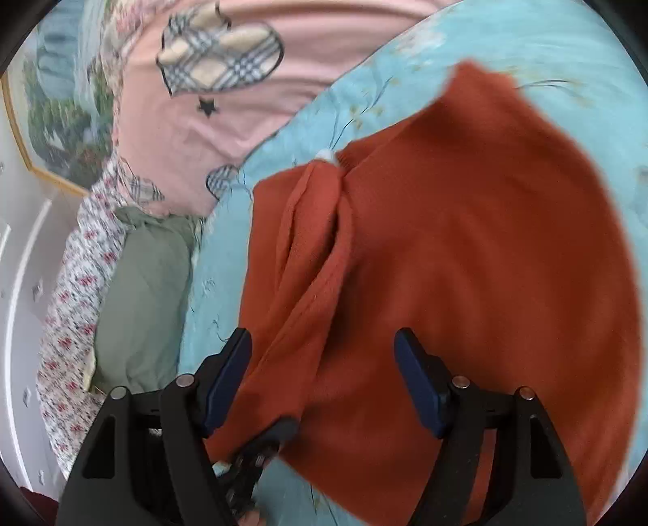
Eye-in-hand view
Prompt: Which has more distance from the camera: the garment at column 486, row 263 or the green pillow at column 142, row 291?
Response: The green pillow.

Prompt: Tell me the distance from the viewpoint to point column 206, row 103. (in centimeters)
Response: 29.9 cm.

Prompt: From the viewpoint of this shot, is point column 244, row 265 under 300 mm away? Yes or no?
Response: No.

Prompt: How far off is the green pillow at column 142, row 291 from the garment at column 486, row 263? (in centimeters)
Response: 74.1 cm.

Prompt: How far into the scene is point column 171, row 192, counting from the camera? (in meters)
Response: 0.542 m.

